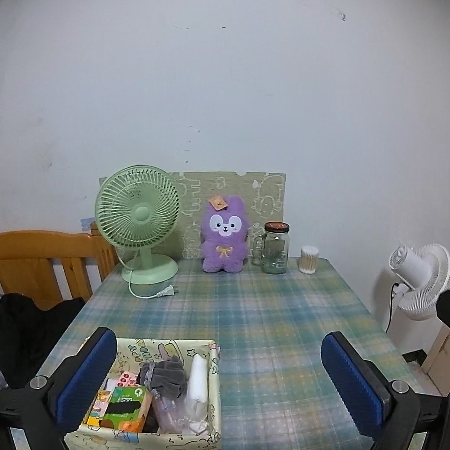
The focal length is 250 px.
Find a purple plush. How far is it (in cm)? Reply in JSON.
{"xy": [225, 228], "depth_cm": 71.4}
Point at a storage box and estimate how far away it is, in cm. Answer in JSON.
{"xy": [156, 449], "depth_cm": 19.1}
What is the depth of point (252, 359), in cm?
42.5
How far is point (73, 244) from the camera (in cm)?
78.0
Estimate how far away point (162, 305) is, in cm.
58.4
